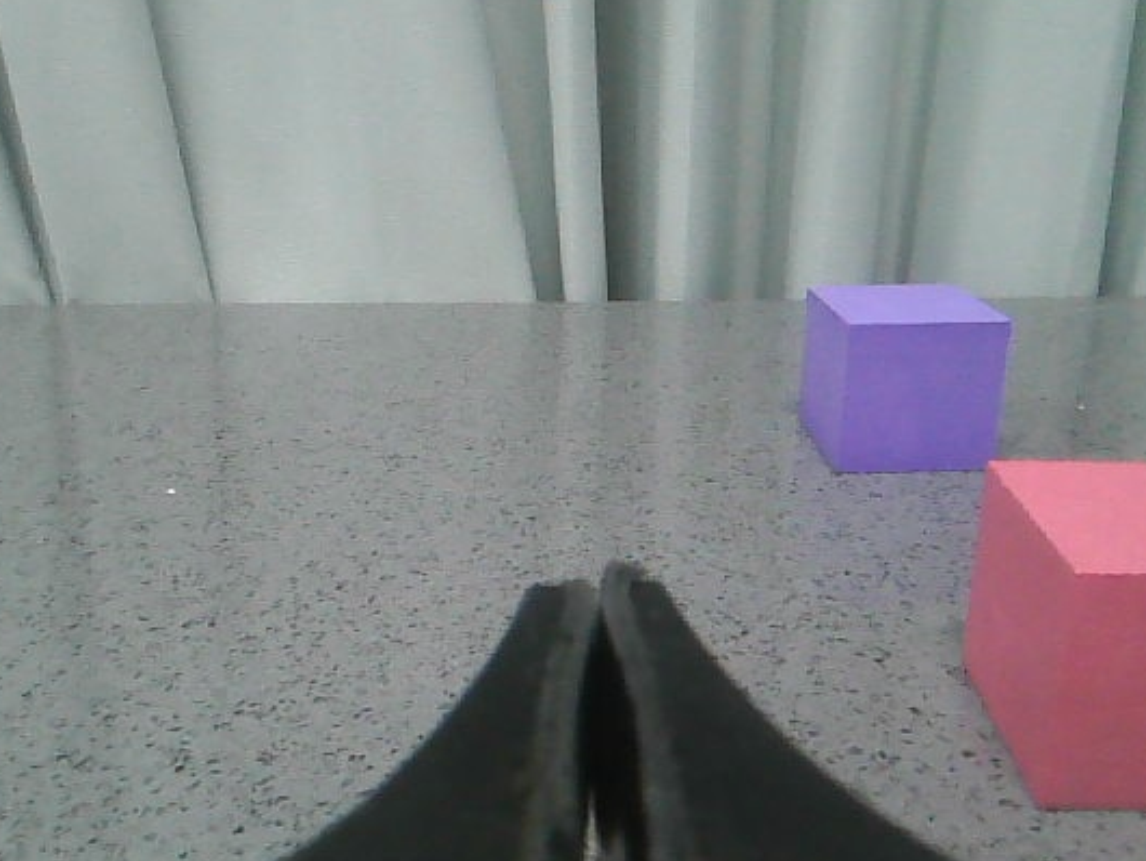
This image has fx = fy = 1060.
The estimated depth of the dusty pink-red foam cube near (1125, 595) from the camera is 216 millimetres.
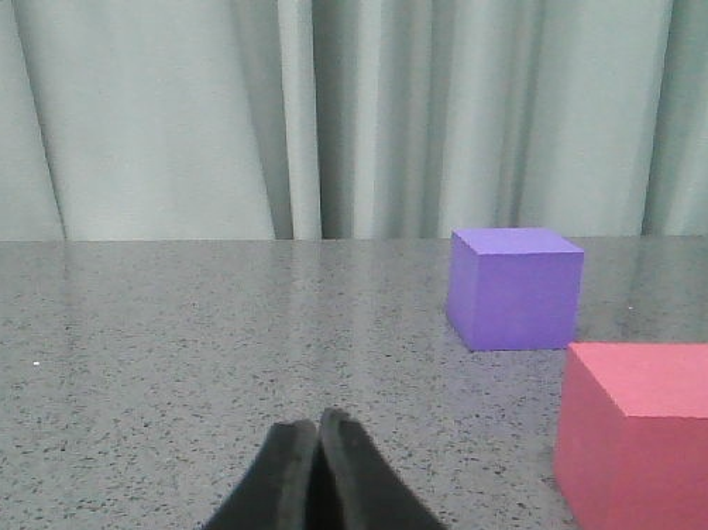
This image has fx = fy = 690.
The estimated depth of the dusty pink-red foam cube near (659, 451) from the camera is 219 millimetres.
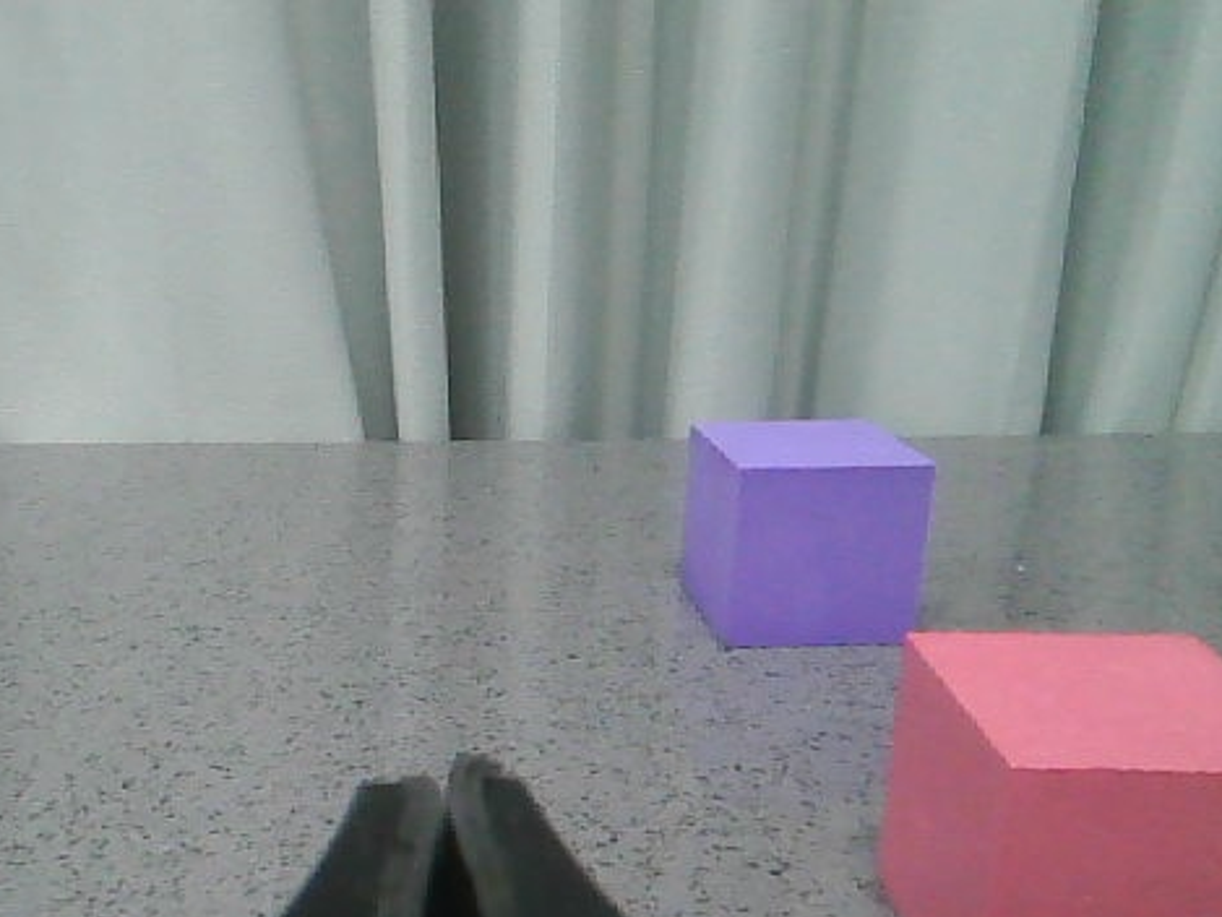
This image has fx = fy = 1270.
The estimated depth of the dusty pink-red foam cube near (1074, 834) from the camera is 219 millimetres.
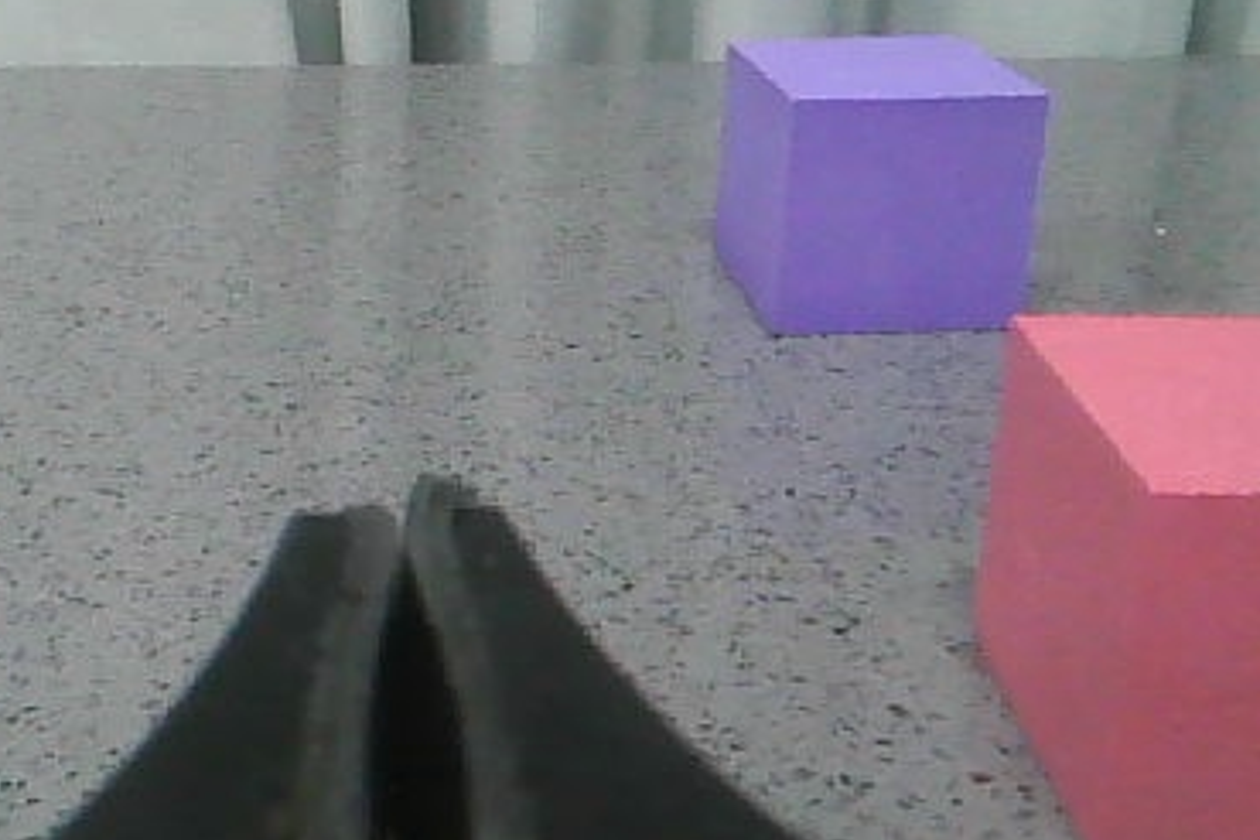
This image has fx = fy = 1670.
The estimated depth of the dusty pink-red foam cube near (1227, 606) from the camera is 219 millimetres.
